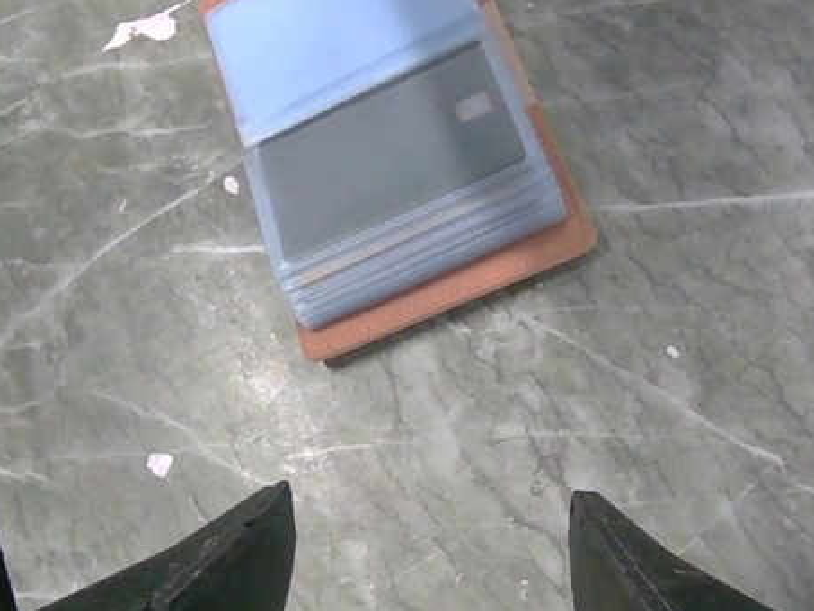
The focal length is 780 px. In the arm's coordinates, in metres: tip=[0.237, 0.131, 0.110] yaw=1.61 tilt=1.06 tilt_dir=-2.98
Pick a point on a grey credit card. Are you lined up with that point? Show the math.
Grey credit card: pixel (423, 135)
Going straight down, the gripper lands at: (513, 524)
Error right in the image ≈ -0.024 m
Error up in the image ≈ 0.126 m
Image right, in the arm's axes = (cos(yaw), sin(yaw)) = (cos(1.61), sin(1.61)) = (-0.039, 0.999)
Image up, in the arm's axes = (-sin(yaw), cos(yaw)) = (-0.999, -0.039)
Move = error right * image right + error up * image up = -0.024 * (-0.039, 0.999) + 0.126 * (-0.999, -0.039) = (-0.125, -0.029) m
Target = tip + move = (0.237, 0.131) + (-0.125, -0.029) = (0.112, 0.102) m
Length of the move = sqrt((-0.125)^2 + (-0.029)^2) = 0.128 m
Lined up (within 0.02 m)? 0.128 >= 0.02, so no
